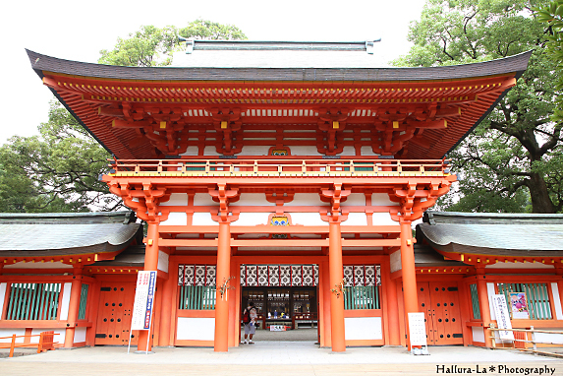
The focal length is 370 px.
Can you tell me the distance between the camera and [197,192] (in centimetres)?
1072

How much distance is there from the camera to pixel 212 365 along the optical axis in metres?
7.81

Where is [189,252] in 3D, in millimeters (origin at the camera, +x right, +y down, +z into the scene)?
(-3006, 2093, 12043)

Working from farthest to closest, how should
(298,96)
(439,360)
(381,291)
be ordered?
1. (381,291)
2. (298,96)
3. (439,360)

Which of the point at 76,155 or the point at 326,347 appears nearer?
the point at 326,347

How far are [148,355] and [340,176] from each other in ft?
22.1

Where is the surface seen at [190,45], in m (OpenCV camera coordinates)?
(-3.81, -5.92, 15.44)

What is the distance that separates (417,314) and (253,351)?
14.8ft

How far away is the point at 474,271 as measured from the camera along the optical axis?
11.4 metres

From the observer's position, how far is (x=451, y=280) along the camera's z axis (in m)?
12.1

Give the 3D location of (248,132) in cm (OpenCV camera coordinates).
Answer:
(-106, -176, 1177)

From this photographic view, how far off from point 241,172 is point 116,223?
228 inches

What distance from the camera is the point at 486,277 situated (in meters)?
11.2

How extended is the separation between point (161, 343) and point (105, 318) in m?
2.20

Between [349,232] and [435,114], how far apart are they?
4.21 metres

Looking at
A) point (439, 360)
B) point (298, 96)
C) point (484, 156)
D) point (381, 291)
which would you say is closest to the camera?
point (439, 360)

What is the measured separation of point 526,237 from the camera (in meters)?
12.0

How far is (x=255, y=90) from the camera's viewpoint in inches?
385

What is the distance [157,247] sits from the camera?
10344mm

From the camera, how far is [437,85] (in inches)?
381

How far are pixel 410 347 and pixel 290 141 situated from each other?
6.81 meters

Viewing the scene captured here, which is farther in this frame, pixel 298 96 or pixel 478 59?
pixel 478 59

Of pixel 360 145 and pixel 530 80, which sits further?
pixel 530 80
